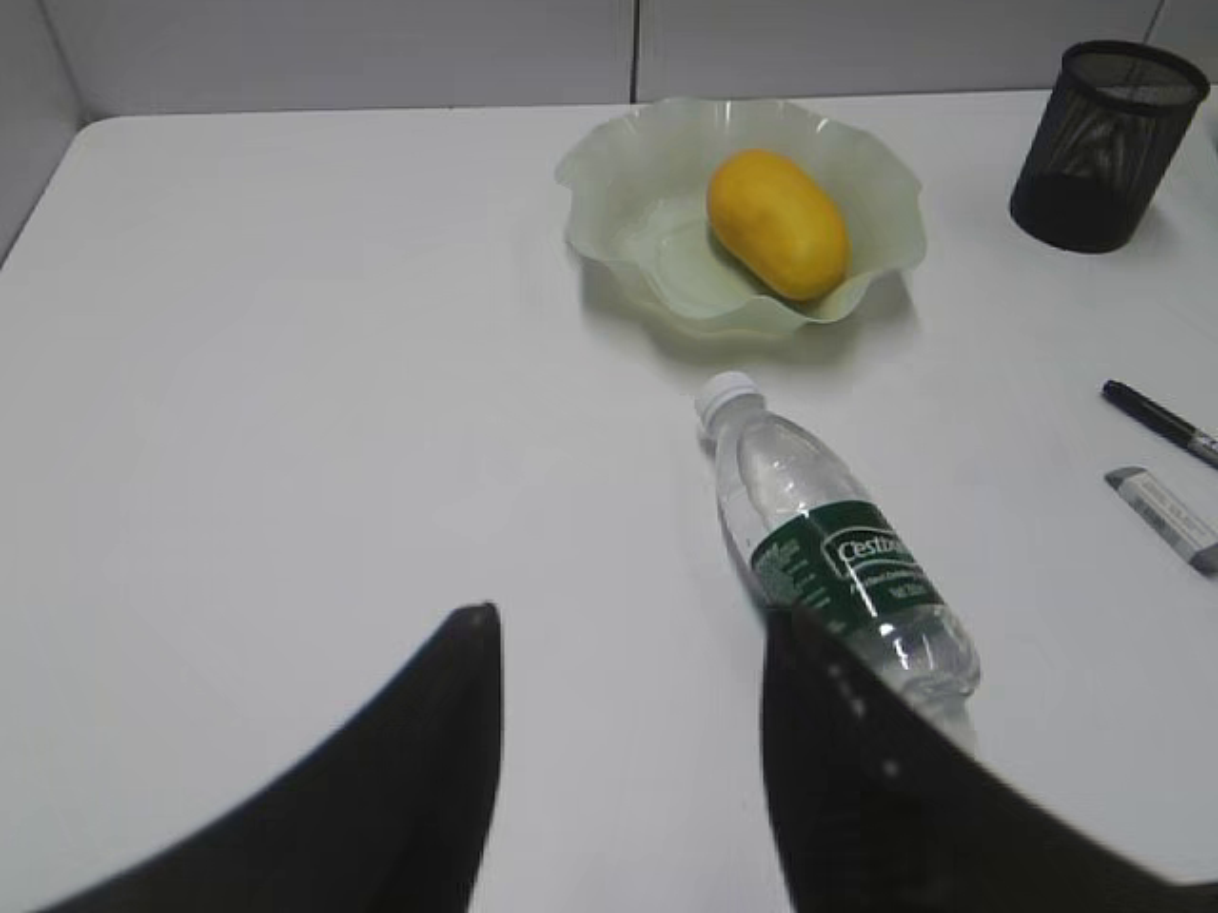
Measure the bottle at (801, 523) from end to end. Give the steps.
Actual size ~ 17.8 cm
Edge pixels: (705, 388), (937, 716)
Apparent size = sqrt((937 - 705)**2 + (716 - 388)**2) = 402 px
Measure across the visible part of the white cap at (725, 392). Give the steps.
Actual size ~ 2.9 cm
Edge pixels: (697, 411), (748, 378)
Apparent size = sqrt((748 - 697)**2 + (411 - 378)**2) = 61 px
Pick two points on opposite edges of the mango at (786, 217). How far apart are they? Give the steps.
Actual size ~ 6.0 cm
Edge pixels: (744, 262), (817, 185)
Apparent size = sqrt((817 - 744)**2 + (262 - 185)**2) = 106 px
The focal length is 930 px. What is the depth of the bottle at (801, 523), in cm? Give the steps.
Depth = focal length * actual size / apparent size = 930 * 17.8 / 402 = 41.2 cm
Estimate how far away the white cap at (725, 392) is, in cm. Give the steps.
Depth = focal length * actual size / apparent size = 930 * 2.9 / 61 = 44.2 cm
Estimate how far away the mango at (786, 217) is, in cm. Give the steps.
Depth = focal length * actual size / apparent size = 930 * 6.0 / 106 = 52.6 cm
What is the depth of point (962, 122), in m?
0.69
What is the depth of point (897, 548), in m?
0.38
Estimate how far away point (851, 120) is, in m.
0.69
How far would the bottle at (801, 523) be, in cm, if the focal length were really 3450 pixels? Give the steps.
Depth = focal length * actual size / apparent size = 3450 * 17.8 / 402 = 152.8 cm
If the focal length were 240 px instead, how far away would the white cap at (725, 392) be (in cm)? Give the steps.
Depth = focal length * actual size / apparent size = 240 * 2.9 / 61 = 11.4 cm
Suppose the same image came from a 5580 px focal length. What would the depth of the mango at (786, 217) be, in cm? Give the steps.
Depth = focal length * actual size / apparent size = 5580 * 6.0 / 106 = 315.8 cm
